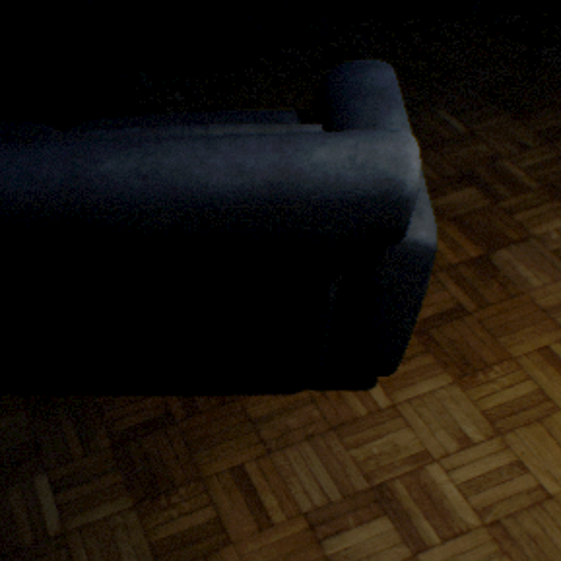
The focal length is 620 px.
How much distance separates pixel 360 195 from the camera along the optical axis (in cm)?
165

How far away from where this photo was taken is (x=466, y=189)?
10.5 feet

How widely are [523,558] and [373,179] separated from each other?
1.24 m

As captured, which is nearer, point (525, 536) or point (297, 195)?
point (297, 195)

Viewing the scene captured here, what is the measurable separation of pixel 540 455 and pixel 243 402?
1004 millimetres

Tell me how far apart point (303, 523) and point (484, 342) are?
104 cm

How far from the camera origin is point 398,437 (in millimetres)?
2229

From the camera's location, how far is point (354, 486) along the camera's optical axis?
2.08 meters

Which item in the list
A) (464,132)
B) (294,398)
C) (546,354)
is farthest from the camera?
(464,132)

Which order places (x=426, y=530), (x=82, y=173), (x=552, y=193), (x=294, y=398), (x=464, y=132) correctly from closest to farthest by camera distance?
(x=82, y=173) < (x=426, y=530) < (x=294, y=398) < (x=552, y=193) < (x=464, y=132)

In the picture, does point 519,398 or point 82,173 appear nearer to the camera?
point 82,173

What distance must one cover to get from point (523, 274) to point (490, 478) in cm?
99

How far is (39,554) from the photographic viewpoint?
182 cm

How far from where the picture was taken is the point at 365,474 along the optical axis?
6.94ft

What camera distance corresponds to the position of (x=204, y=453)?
2129mm

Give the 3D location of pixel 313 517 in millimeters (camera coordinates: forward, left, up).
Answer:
(1990, -106, -771)

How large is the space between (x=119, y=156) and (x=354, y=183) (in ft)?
1.95

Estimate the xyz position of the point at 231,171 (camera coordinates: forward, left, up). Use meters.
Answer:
(1.61, 0.13, 0.27)

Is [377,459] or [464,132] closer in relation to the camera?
[377,459]

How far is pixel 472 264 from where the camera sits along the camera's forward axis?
2.86m

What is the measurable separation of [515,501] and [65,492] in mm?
1482

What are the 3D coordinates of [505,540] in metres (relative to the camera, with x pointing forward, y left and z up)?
(1.99, -0.69, -0.81)

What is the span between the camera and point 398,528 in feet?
6.52
